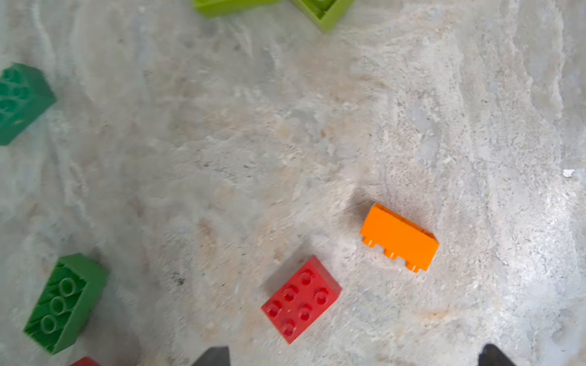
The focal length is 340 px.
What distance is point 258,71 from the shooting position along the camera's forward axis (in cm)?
26.5

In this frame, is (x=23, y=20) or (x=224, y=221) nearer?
(x=224, y=221)

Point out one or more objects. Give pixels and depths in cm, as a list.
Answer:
- red brick (300,298): 24.2 cm
- small orange brick (399,237): 21.4 cm

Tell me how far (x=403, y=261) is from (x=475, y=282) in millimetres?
51

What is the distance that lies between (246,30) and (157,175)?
0.126 meters

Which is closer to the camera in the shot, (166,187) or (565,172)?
(565,172)

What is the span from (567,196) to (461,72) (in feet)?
0.345

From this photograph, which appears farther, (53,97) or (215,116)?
(53,97)

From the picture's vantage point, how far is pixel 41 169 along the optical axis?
327 millimetres

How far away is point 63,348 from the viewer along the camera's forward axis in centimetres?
30.7

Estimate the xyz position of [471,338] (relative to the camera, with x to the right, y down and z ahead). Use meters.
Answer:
(0.123, 0.100, 0.223)

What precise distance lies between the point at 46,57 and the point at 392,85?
0.287m

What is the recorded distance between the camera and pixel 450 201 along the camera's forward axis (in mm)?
223

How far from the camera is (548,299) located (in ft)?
0.678

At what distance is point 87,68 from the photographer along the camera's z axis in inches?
12.21

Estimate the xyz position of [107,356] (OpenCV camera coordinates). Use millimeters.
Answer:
(-142, 127, 313)

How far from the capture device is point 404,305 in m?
0.236

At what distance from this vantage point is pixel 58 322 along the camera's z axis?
30.2 cm
